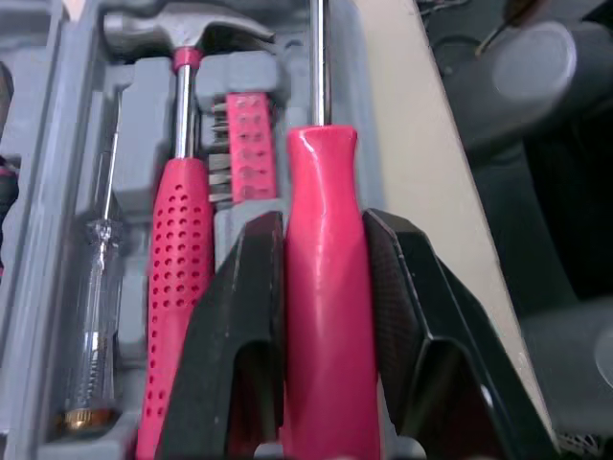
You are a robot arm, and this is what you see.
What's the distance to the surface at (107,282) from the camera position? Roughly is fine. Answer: approximately 5 inches
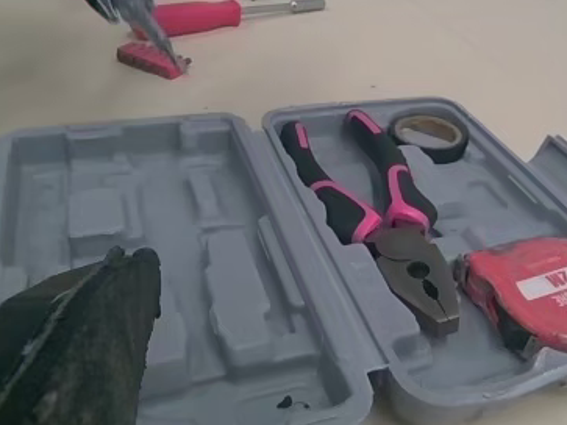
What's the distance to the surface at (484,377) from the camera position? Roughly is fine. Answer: approximately 8 inches
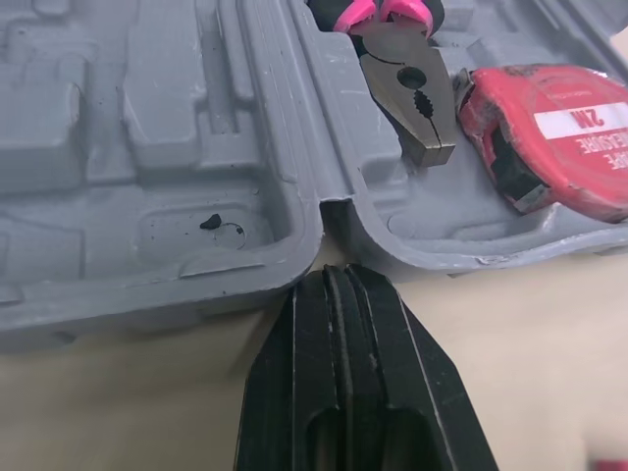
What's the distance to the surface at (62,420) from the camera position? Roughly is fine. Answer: approximately 3 inches
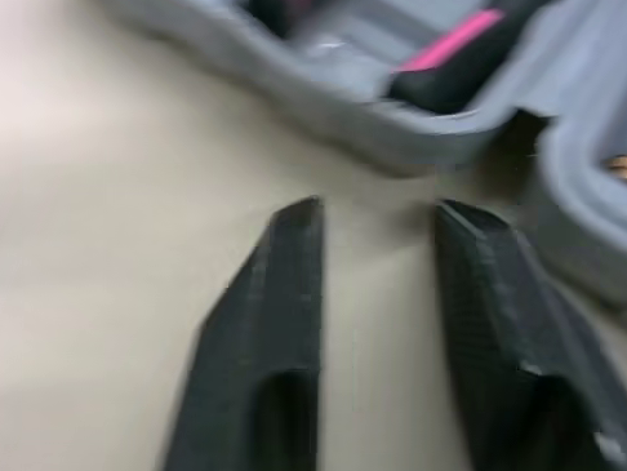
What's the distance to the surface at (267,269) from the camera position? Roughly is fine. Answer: approximately 3 inches
